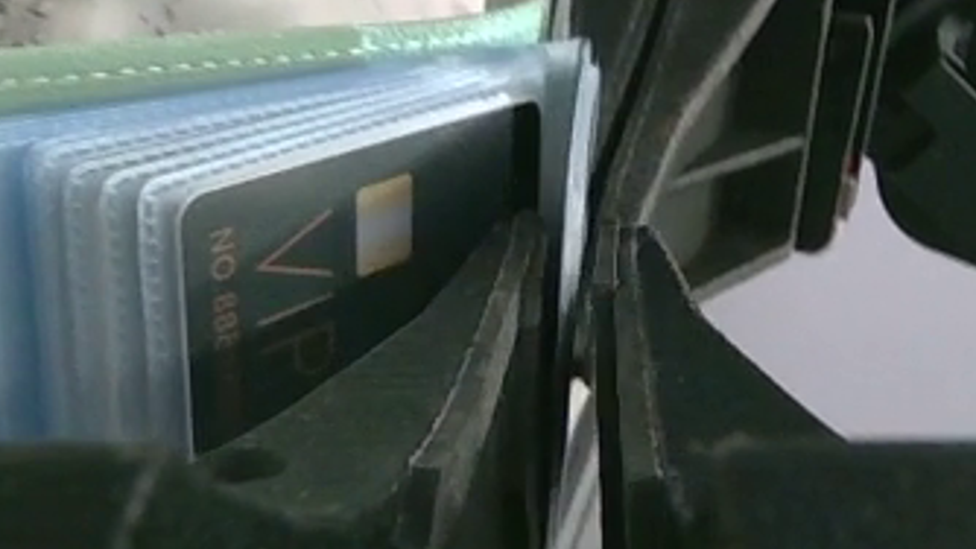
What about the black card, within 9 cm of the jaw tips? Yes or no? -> yes
